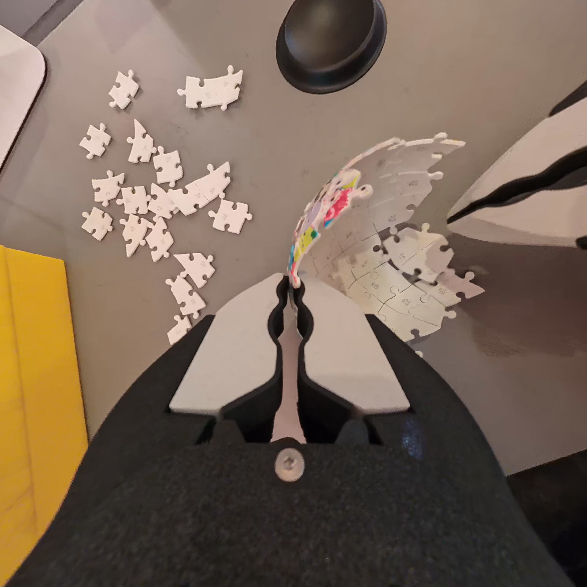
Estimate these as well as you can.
Say the depth of the round black stand located at (330, 41). Round it. Tell me briefly.
Approximately 8 inches.
Hey, which is nearer the camera, the spot at (369, 539) or the puzzle ball located at (374, 254)? Tell me briefly.
Closer: the spot at (369, 539)
closest to cam between the spot at (27, 216) and the yellow board located at (31, 365)? Answer in a sentence.
That's the yellow board located at (31, 365).
For this image, is the spot at (92, 363) less than 17 inches away from the camera?
Yes.
Which one is farther, camera-wise: the spot at (46, 232) or the spot at (289, 197)? Answer in a sentence.
The spot at (46, 232) is further.
